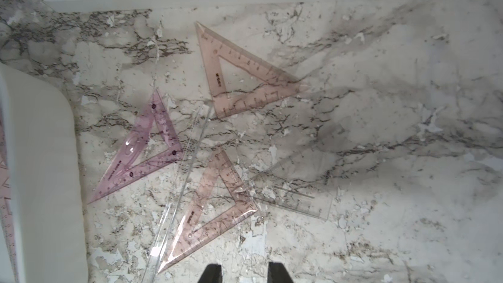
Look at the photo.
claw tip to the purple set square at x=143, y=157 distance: 15.4cm
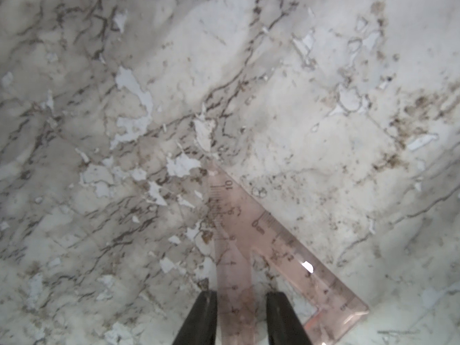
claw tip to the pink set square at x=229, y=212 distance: 3.6cm
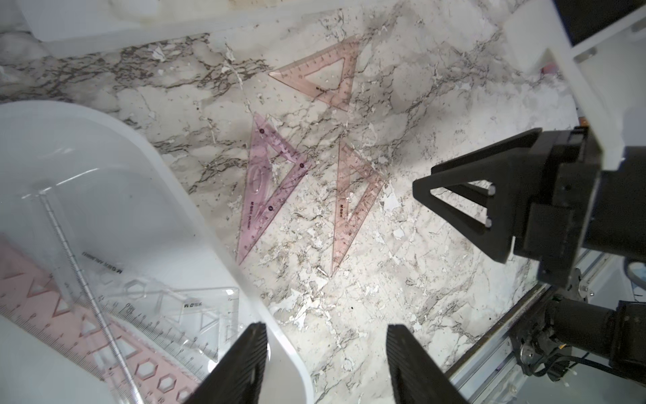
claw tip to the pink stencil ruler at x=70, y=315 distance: 18.8cm
